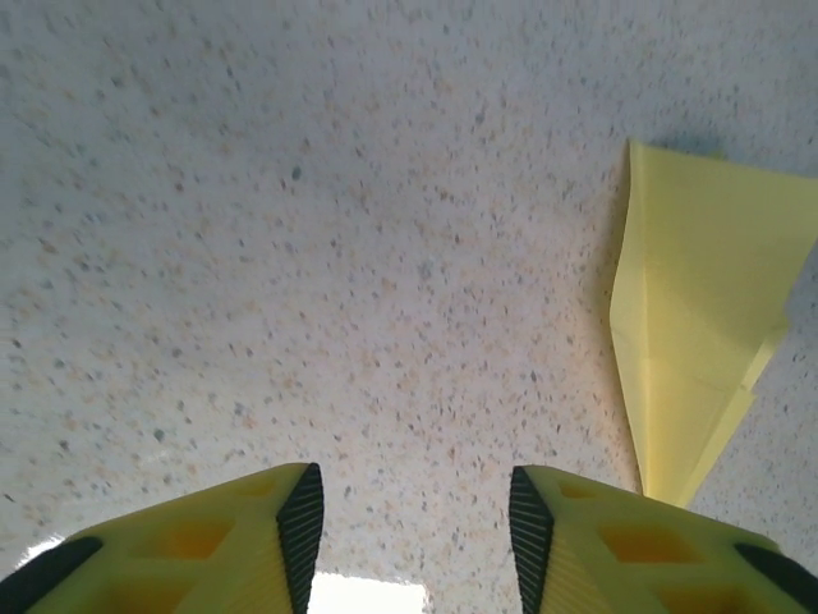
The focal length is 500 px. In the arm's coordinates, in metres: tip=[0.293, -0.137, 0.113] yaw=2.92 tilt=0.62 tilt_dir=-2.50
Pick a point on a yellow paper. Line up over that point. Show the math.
Yellow paper: pixel (720, 233)
Where the gripper would land: (300, 392)
Error right in the image ≈ 0.199 m
Error up in the image ≈ 0.067 m
Image right, in the arm's axes = (cos(yaw), sin(yaw)) = (cos(2.92), sin(2.92)) = (-0.976, 0.220)
Image up, in the arm's axes = (-sin(yaw), cos(yaw)) = (-0.220, -0.976)
Move = error right × image right + error up × image up = 0.199 × (-0.976, 0.220) + 0.067 × (-0.220, -0.976) = (-0.209, -0.022) m
Target = tip + move = (0.293, -0.137) + (-0.209, -0.022) = (0.084, -0.159) m
Distance to move = √((-0.209)² + (-0.022)²) = 0.210 m
Lined up before moving (within 0.02 m)? 0.210 ≥ 0.02, so no
